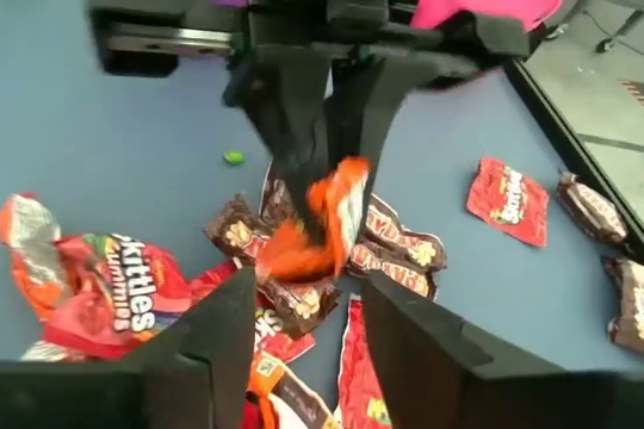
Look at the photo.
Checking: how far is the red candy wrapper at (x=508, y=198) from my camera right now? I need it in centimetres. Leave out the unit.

34.7

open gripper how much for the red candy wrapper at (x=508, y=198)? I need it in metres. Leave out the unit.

0.074

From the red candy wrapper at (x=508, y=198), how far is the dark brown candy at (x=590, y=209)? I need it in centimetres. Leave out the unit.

8.2

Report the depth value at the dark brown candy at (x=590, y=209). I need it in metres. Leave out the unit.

0.353

